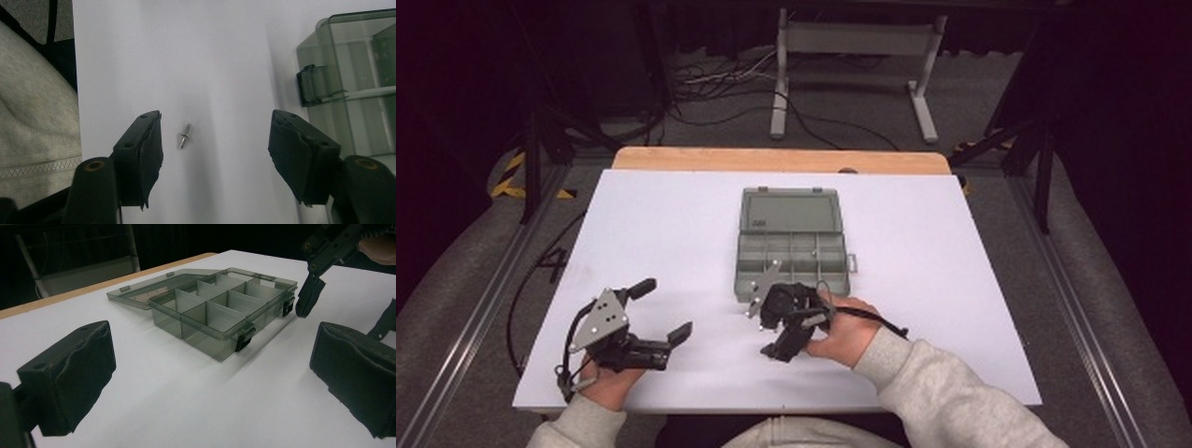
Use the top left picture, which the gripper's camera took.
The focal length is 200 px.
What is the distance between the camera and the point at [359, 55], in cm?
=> 16.5
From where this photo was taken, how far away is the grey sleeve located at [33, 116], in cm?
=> 18.4
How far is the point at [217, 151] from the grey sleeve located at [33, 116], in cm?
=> 17.1
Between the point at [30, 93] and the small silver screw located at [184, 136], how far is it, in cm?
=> 15.5
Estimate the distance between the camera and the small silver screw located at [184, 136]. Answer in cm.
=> 15.3
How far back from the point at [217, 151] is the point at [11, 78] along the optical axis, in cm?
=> 3.4
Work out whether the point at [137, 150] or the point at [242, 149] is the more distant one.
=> point at [242, 149]
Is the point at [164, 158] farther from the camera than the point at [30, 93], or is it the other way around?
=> point at [30, 93]
